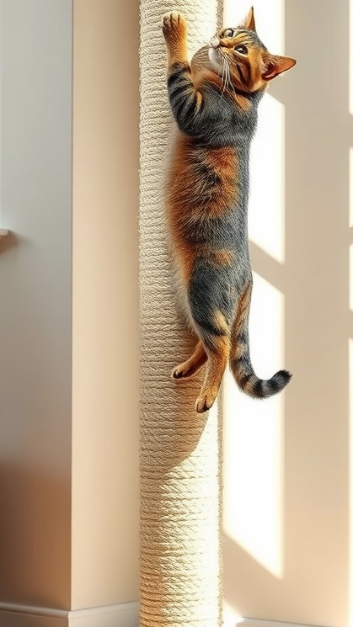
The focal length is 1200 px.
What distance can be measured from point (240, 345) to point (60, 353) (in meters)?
0.76

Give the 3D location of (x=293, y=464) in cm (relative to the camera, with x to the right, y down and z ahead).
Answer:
(27, 34, 272)

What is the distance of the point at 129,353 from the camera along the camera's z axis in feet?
9.87

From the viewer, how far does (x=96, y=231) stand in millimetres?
2934

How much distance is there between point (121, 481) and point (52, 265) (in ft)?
1.85

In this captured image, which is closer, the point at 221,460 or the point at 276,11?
the point at 221,460

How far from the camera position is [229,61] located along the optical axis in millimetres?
2174

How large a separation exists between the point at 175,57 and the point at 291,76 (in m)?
0.66

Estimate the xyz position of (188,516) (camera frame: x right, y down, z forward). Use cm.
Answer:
(2, 38, 224)

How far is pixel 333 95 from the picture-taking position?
2.70 m

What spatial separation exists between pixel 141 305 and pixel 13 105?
2.96ft

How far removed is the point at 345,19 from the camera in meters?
2.68

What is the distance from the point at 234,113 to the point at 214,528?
0.78 meters

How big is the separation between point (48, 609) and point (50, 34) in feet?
4.57

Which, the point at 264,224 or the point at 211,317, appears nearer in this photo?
the point at 211,317

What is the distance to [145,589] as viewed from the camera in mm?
2263

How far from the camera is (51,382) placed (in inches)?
114

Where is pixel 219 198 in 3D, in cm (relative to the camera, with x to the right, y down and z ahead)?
(8, -21, 218)

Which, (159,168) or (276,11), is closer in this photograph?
(159,168)

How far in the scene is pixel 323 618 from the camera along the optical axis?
266cm

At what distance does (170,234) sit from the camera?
2208mm
